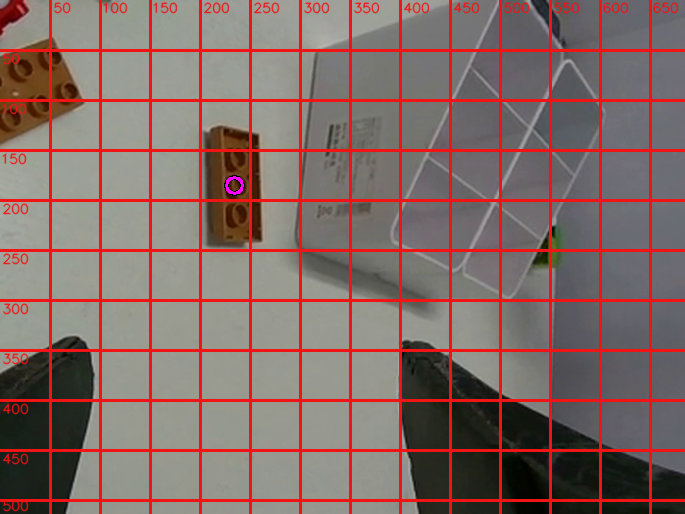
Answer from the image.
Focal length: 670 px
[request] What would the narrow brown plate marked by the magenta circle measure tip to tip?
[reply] Maybe 2.6 inches.
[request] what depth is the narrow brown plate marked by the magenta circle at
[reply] 14.7 inches or so.
